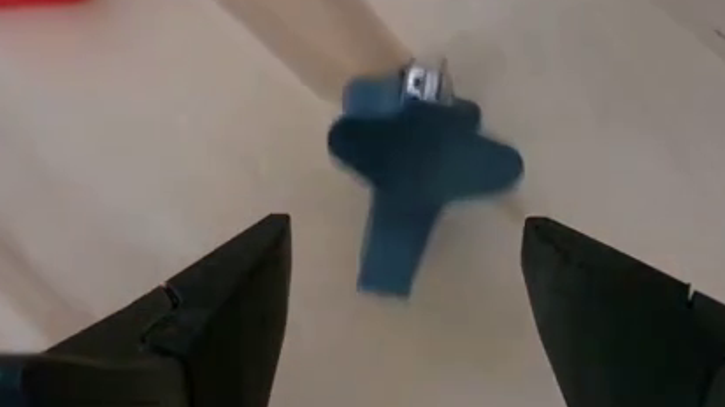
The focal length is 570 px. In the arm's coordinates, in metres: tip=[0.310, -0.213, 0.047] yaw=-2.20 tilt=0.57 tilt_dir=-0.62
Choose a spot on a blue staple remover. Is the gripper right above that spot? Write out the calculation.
Blue staple remover: at (413, 176)
Going straight down, the gripper lands at: (406, 256)
Gap right in the picture ~ 0.000 m
Gap up in the picture ~ 0.016 m
Picture right, in the arm's axes = (cos(yaw), sin(yaw)) = (cos(-2.20), sin(-2.20)) = (-0.589, -0.808)
Picture up, in the arm's axes = (-sin(yaw), cos(yaw)) = (0.808, -0.589)
Move = gap right * picture right + gap up * picture up = 0.000 * (-0.589, -0.808) + 0.016 * (0.808, -0.589) = (0.013, -0.009) m
Target = tip + move = (0.310, -0.213) + (0.013, -0.009) = (0.323, -0.222) m
Distance to move = sqrt(0.013**2 + (-0.009)**2) = 0.016 m
Lined up (within 0.02 m)? 0.016 < 0.02, so yes
